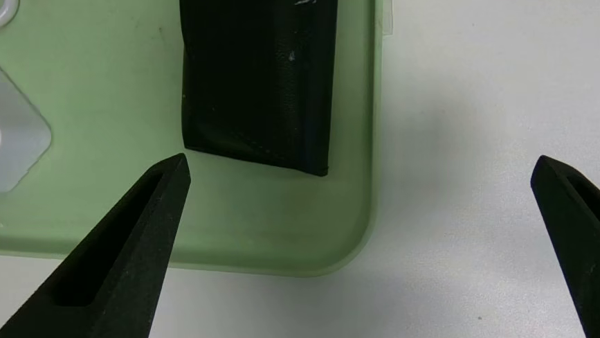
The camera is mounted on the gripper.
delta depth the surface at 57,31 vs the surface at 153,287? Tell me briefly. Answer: About 14.7 cm.
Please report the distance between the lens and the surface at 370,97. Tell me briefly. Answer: Somewhere near 20.5 cm.
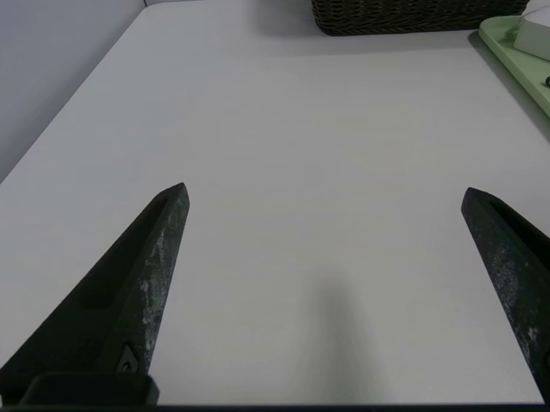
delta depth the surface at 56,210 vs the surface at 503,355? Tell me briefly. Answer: About 9.6 cm.
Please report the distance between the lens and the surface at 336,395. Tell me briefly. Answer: Somewhere near 15.9 cm.
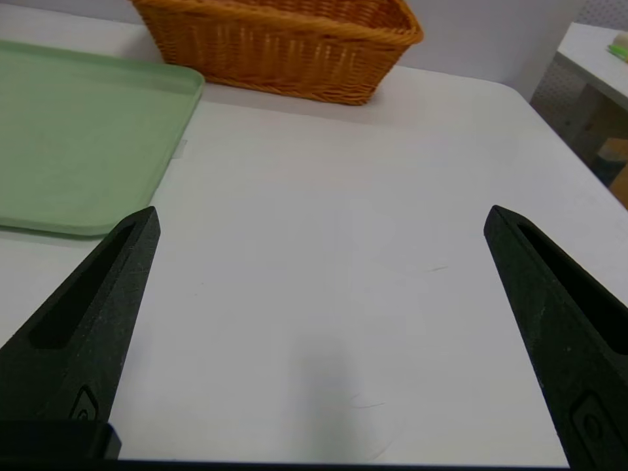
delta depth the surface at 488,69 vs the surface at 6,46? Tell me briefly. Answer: About 19.6 cm.
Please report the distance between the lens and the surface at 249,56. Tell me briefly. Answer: Somewhere near 41.9 cm.
